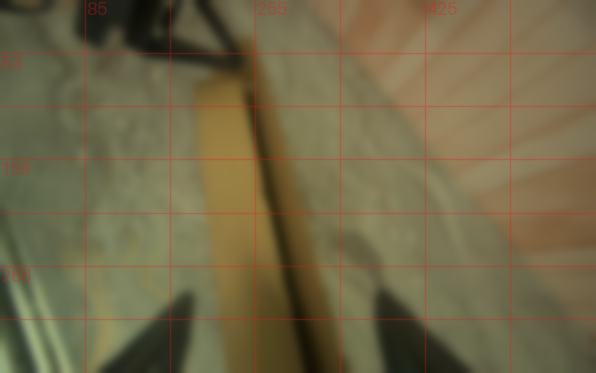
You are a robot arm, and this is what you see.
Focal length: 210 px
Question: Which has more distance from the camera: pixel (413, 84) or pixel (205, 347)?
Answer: pixel (413, 84)

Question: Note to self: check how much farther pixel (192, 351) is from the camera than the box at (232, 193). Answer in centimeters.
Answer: 9.0

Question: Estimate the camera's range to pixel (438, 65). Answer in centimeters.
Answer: 43.4

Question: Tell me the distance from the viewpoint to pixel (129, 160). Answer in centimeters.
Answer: 32.0

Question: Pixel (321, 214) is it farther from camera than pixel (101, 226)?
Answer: Yes.

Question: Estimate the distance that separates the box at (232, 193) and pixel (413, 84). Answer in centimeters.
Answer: 51.6

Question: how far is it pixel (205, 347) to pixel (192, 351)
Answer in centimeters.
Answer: 1.5

